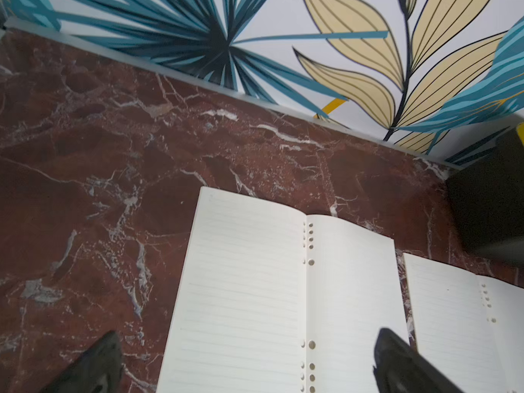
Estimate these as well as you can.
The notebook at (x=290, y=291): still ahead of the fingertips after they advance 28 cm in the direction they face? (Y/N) N
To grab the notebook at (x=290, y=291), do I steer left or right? right
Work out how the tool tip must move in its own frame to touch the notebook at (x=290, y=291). 5.1 cm right, 14.6 cm down, 16.0 cm forward
